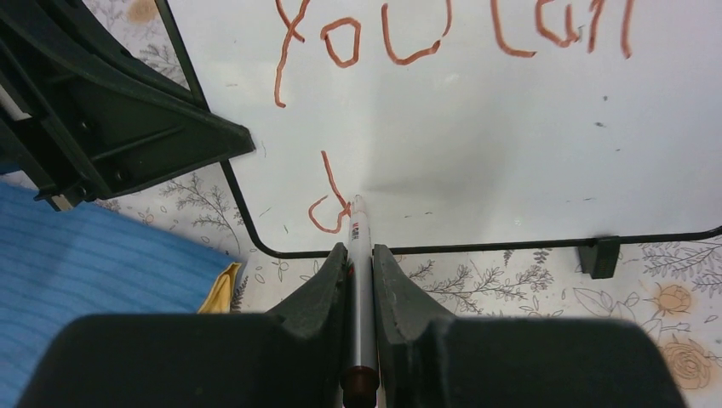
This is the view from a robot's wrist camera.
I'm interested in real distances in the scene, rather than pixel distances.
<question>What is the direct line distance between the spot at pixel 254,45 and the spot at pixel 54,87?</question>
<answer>roughly 9.5 cm</answer>
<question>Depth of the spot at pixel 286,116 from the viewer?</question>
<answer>It's roughly 19.8 cm from the lens.</answer>
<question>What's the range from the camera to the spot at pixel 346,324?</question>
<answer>Depth: 9.8 cm.</answer>
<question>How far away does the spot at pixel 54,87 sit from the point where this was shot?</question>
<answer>About 17.1 cm from the camera.</answer>
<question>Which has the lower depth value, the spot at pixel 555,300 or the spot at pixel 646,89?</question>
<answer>The closer one is the spot at pixel 646,89.</answer>
